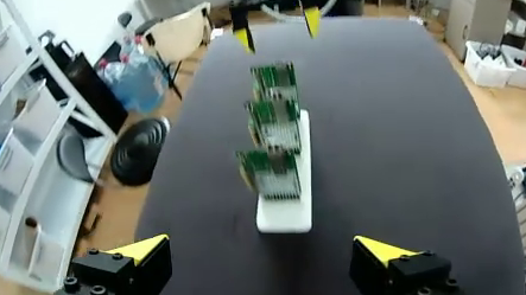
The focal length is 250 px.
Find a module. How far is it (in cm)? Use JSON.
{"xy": [270, 173], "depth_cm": 28.5}
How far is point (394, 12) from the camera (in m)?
2.091
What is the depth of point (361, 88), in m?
0.481
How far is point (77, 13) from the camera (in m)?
1.576
